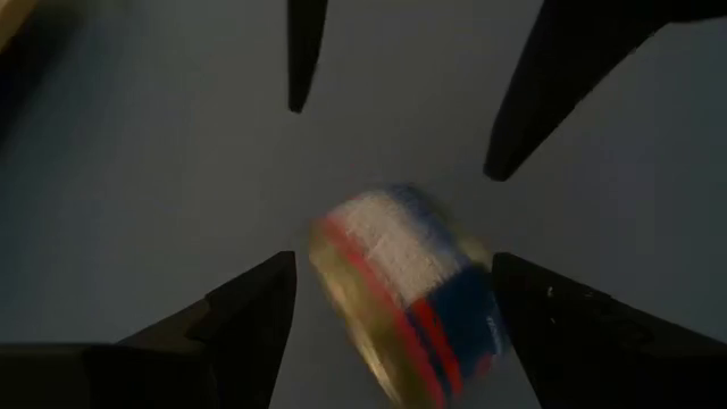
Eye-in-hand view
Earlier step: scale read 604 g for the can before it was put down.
Q1. Tell me how to nudge the arm so it's aiming right at the tin seen at (x=403, y=297). Report lengths in millimeters.
A1. 1 mm right, 4 mm down

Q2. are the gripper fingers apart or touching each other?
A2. The gripper fingers are apart.

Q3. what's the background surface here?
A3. plain grey surface, dimly lit

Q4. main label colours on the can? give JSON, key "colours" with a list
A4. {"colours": ["red", "white", "blue"]}

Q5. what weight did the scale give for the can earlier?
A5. The scale read 604 g.

